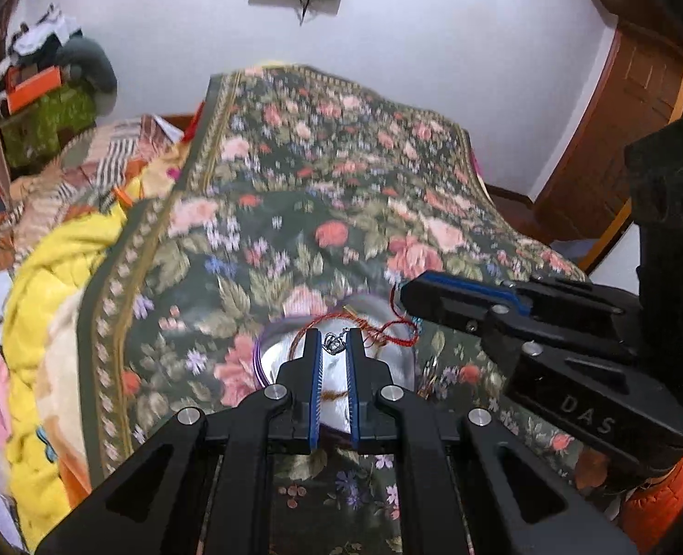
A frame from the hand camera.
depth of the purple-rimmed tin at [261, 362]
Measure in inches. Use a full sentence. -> The distance from the camera to the purple-rimmed tin at [261, 362] comes out to 6 in.
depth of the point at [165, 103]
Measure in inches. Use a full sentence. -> The distance from the camera to the point at [165, 103] comes out to 40 in.
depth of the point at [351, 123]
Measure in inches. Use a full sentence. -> The distance from the camera to the point at [351, 123] comes out to 23 in.
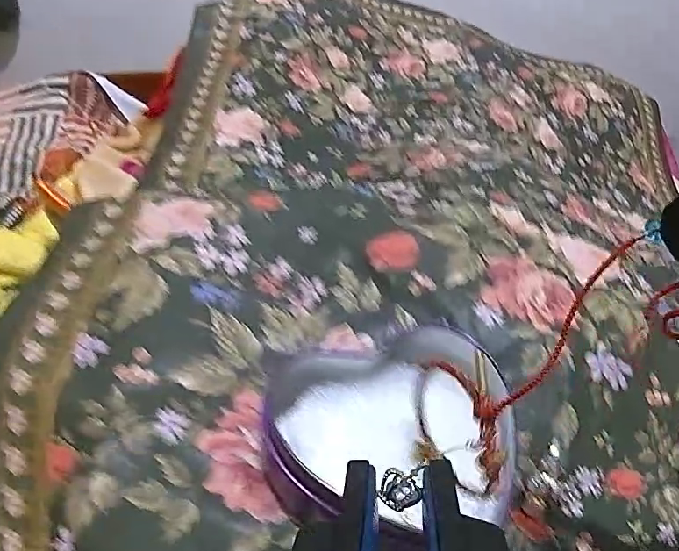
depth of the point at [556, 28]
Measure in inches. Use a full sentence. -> The distance from the camera to the point at [556, 28] comes out to 54 in.
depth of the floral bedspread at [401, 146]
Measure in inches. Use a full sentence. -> The distance from the camera to the floral bedspread at [401, 146] comes out to 22 in.
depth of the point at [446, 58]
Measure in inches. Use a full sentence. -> The distance from the camera to the point at [446, 58] comes out to 29 in.
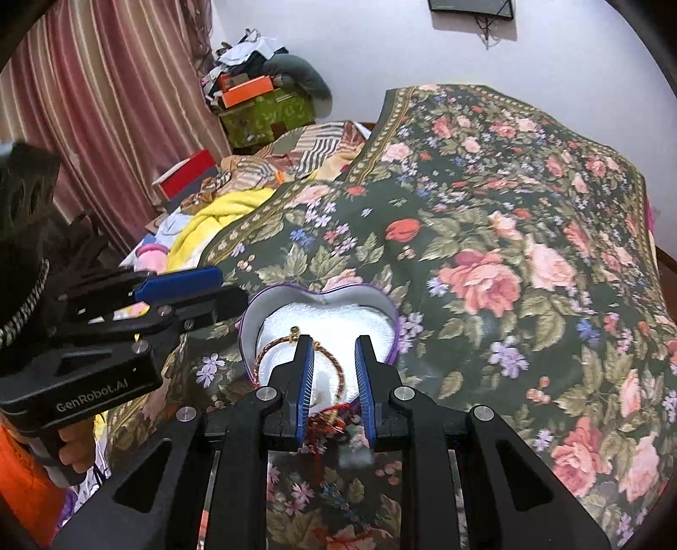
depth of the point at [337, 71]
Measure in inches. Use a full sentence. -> The distance from the camera to the point at [337, 71] comes out to 46 in.
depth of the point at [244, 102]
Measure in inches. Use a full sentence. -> The distance from the camera to the point at [244, 102] comes out to 45 in.
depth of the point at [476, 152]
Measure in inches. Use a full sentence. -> The distance from the camera to the point at [476, 152] comes out to 17 in.
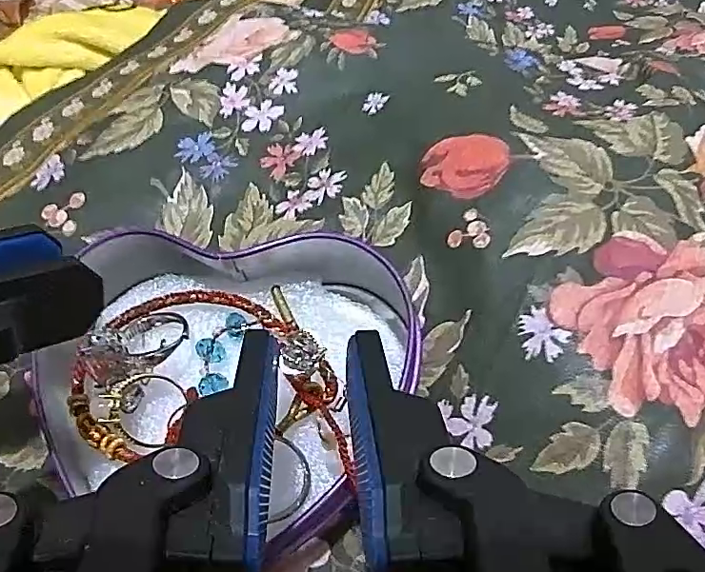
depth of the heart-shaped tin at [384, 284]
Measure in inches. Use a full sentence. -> The distance from the camera to the heart-shaped tin at [384, 284] comes out to 6 in.
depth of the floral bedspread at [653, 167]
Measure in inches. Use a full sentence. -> The distance from the camera to the floral bedspread at [653, 167] comes out to 7 in.
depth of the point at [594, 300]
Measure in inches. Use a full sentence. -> The distance from the camera to the point at [594, 300] comes out to 6 in.
